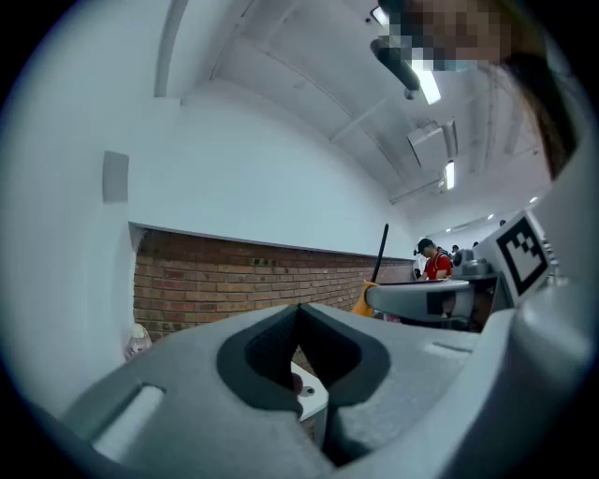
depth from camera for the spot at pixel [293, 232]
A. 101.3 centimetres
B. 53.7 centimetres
A
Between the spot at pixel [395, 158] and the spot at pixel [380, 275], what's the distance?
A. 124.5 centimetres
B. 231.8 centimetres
B
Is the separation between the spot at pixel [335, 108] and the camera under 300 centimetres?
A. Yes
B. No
A
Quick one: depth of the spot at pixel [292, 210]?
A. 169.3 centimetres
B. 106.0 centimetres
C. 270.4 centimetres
B
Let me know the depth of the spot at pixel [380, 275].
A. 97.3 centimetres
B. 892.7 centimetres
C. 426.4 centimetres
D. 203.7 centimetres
D
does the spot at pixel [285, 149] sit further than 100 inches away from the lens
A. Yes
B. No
B
